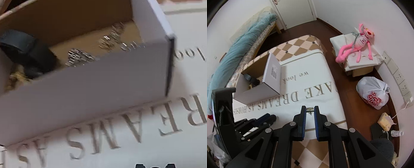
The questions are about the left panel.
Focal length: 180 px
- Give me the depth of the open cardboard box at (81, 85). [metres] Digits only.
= 0.119
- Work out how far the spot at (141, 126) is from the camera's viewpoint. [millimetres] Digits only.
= 145
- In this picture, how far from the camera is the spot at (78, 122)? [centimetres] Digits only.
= 16.1
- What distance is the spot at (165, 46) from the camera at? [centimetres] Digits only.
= 10.1
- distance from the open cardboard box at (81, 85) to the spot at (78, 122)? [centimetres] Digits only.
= 5.4
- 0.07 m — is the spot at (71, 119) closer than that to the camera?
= No
